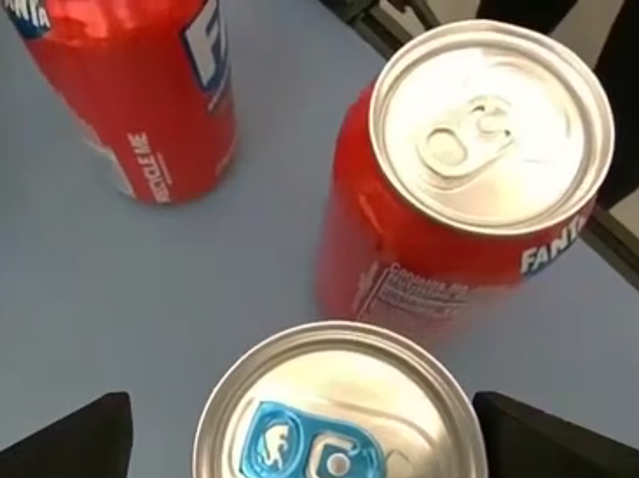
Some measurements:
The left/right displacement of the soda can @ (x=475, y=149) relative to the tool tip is 0.043 m to the right.
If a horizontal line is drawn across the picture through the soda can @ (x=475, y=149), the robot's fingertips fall below it.
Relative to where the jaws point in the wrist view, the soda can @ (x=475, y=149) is 0.048 m up.
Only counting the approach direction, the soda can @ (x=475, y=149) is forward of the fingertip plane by 0.040 m.
